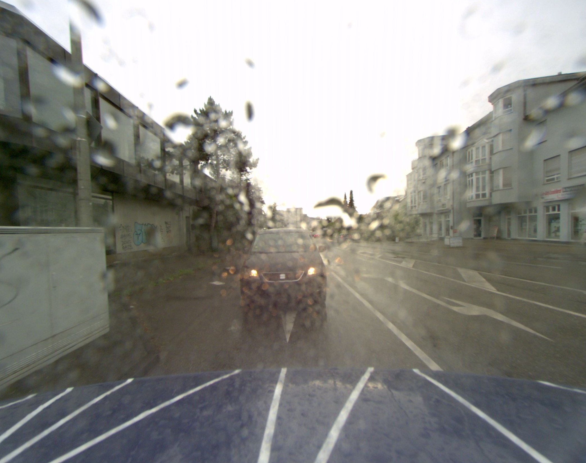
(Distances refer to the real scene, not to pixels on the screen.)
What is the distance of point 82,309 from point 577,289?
34.1 ft

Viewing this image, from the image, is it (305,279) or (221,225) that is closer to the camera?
(305,279)

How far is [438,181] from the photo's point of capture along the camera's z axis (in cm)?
3031

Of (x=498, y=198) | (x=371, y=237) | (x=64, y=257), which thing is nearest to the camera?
(x=64, y=257)

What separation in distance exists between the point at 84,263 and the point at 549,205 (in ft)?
84.1

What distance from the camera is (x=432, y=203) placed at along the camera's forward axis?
31.4 m

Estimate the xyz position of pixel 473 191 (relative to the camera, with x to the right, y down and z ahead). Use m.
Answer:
(17.17, -3.78, 25.24)

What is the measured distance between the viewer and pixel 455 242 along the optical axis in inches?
785

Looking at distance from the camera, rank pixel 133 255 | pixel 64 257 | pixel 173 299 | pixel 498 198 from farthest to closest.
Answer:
pixel 498 198, pixel 133 255, pixel 173 299, pixel 64 257

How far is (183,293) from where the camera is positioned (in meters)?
7.15

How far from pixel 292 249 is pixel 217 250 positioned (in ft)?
50.6

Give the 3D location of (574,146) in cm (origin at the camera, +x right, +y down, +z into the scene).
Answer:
(1721, -521, 1654)

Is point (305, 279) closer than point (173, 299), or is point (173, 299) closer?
point (305, 279)

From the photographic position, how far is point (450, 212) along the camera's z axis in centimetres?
2716

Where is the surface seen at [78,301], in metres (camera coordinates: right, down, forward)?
(-2.76, 0.90, 3.17)

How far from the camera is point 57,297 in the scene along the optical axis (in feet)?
9.38

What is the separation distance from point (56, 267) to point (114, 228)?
1065cm

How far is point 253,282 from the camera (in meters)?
5.41

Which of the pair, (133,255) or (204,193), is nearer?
(133,255)

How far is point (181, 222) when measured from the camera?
18.9m

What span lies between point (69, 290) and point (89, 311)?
1.48 feet

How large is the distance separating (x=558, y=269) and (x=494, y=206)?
18282 mm

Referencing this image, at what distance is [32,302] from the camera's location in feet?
8.43
